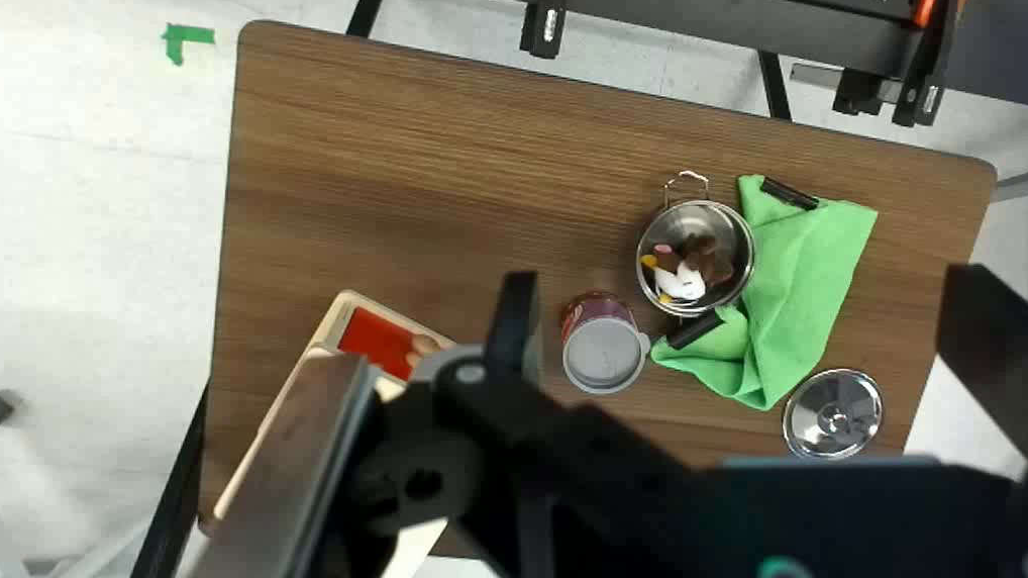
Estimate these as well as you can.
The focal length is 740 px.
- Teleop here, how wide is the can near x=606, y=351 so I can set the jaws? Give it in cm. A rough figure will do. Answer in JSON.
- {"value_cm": 7}
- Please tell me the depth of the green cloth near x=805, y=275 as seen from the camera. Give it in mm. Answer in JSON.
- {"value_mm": 640}
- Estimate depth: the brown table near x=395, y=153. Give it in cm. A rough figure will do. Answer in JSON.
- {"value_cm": 58}
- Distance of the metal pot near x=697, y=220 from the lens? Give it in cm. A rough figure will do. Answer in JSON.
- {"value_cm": 62}
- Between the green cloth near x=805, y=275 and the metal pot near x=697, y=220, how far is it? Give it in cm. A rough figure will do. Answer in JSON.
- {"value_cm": 11}
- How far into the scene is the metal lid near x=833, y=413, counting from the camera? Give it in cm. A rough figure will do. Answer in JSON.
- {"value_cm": 68}
